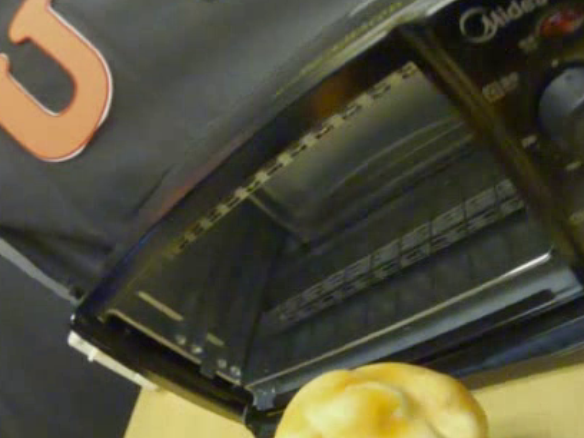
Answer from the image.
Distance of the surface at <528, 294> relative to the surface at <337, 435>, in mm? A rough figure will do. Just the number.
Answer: 169
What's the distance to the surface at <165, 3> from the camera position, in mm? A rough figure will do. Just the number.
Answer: 573
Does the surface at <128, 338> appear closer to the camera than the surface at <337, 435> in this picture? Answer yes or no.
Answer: No.
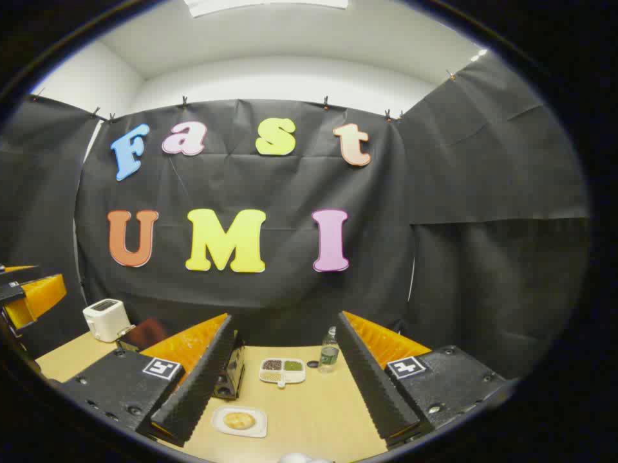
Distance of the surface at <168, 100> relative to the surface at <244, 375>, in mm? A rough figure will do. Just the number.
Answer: 1698
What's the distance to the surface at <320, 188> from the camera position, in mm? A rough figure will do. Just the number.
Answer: 953
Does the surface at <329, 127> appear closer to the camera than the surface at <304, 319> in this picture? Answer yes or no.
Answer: No.
